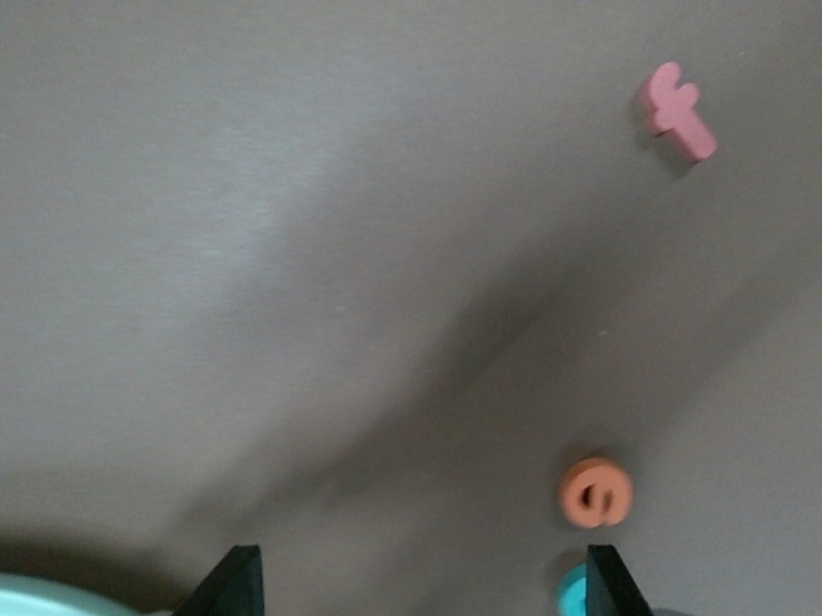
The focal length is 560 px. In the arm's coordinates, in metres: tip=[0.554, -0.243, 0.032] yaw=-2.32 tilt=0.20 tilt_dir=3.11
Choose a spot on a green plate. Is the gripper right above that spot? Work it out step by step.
Green plate: at (50, 615)
Spot straight below the gripper: (418, 496)
Offset right in the picture ≈ -0.118 m
Offset up in the picture ≈ -0.021 m
Picture right, in the arm's axes = (cos(yaw), sin(yaw)) = (cos(-2.32), sin(-2.32)) = (-0.681, -0.732)
Picture up, in the arm's axes = (-sin(yaw), cos(yaw)) = (0.732, -0.681)
Move = offset right * picture right + offset up * picture up = -0.118 * (-0.681, -0.732) + (-0.021) * (0.732, -0.681) = (0.065, 0.101) m
Goal = tip + move = (0.554, -0.243) + (0.065, 0.101) = (0.619, -0.142) m
Distance to move = sqrt(0.065^2 + 0.101^2) = 0.120 m
Lined up (within 0.02 m)? 0.120 >= 0.02, so no
